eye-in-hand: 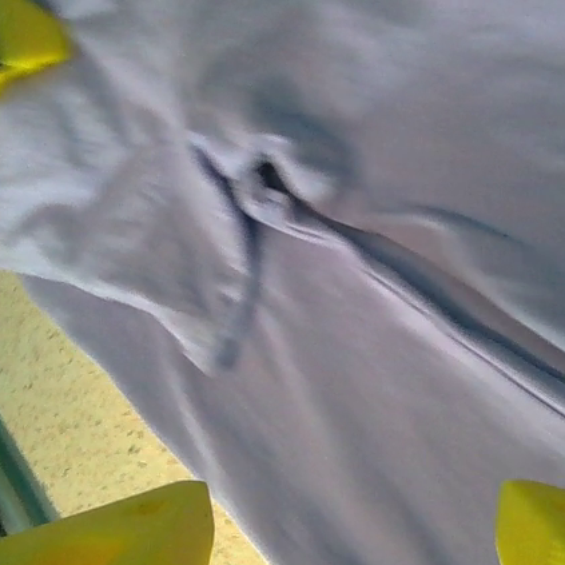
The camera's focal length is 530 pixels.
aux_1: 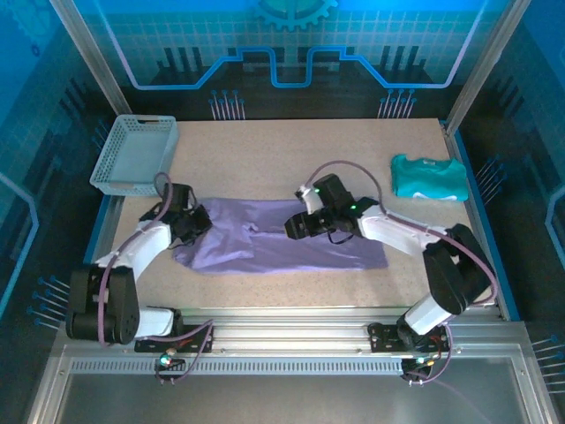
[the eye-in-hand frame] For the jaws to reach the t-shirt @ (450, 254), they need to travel 0.036 meters to the right, 0.008 meters up and 0.110 meters forward.
